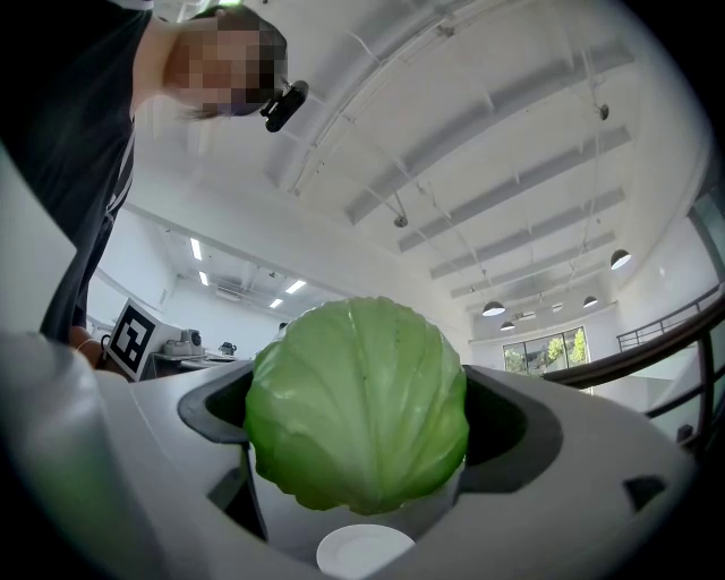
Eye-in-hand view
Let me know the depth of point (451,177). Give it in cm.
241.1 cm.
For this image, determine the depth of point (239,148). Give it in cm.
176.8 cm.
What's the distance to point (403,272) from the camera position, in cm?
420.0 cm.
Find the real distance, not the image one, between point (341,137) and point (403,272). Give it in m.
3.197 m.
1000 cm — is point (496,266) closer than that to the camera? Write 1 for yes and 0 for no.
1
